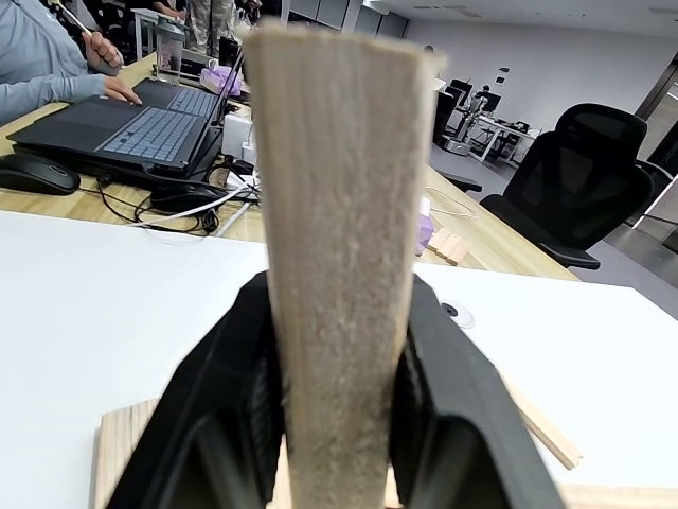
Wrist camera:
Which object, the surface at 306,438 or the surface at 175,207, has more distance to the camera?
surface at 175,207

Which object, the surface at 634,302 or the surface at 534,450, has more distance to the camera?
surface at 634,302

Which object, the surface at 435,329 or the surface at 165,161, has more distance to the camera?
surface at 165,161

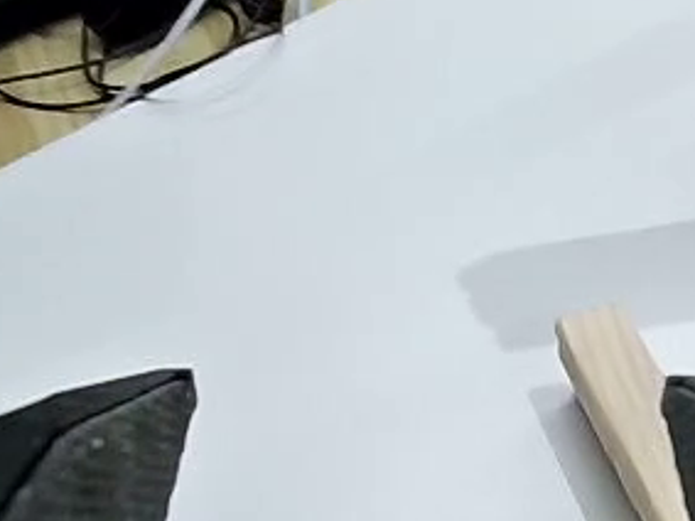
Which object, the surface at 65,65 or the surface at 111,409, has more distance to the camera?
surface at 65,65

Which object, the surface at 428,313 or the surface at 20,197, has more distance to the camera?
surface at 20,197

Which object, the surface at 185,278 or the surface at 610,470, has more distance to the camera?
surface at 185,278

